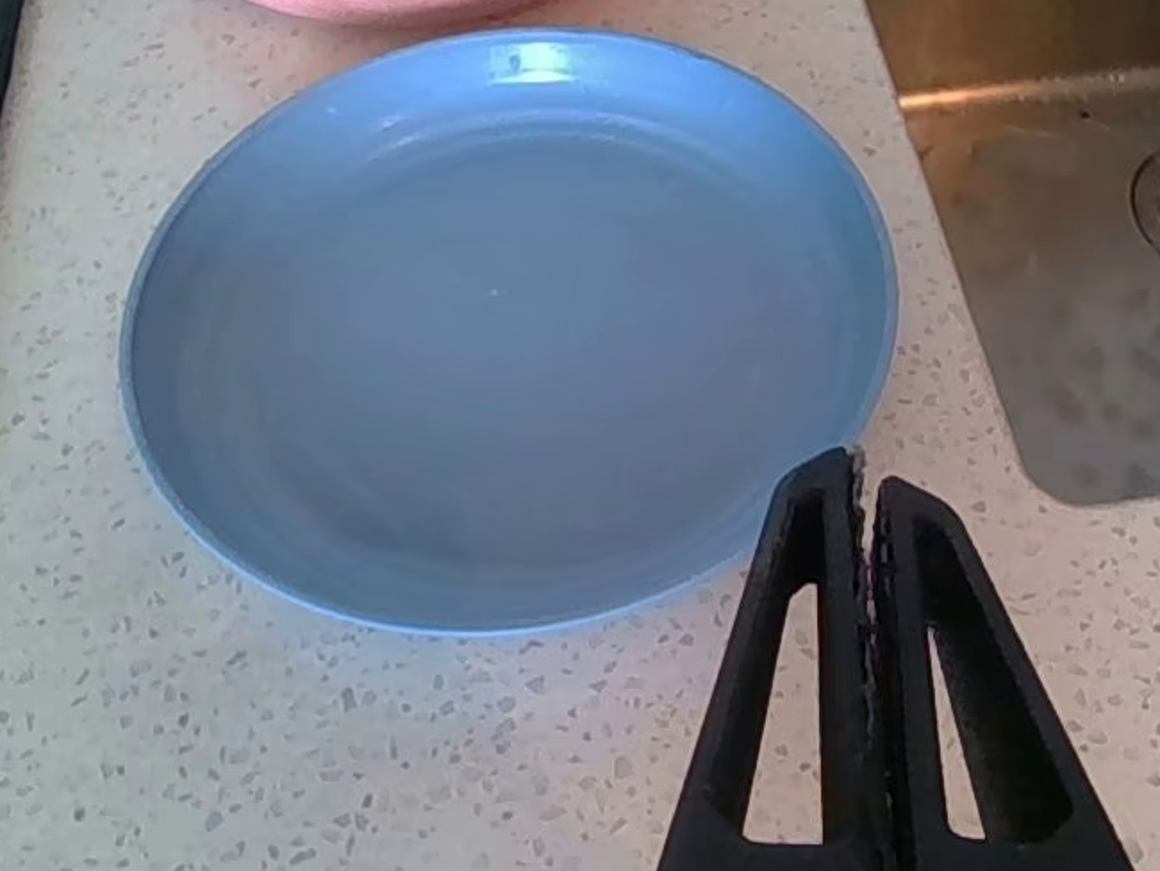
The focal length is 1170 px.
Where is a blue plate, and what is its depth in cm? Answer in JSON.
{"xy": [513, 297], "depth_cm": 32.4}
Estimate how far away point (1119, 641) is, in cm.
28.4
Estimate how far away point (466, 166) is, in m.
0.34
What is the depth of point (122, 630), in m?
0.28
